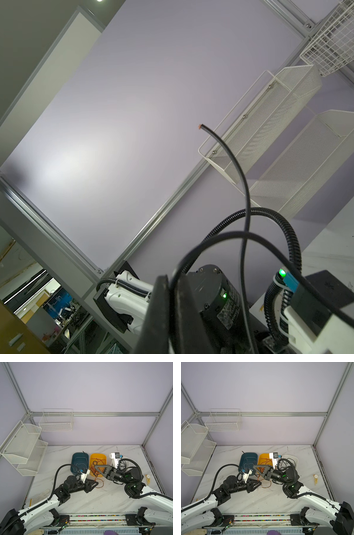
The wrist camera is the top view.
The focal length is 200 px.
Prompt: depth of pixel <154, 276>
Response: Roughly 70.0 centimetres

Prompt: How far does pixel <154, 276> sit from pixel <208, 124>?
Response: Roughly 51.9 centimetres

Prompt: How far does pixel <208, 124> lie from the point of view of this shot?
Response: Roughly 65.7 centimetres

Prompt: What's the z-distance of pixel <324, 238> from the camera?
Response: Roughly 59.5 centimetres

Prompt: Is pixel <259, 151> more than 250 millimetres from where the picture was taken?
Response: Yes

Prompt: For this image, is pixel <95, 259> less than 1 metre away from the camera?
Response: Yes

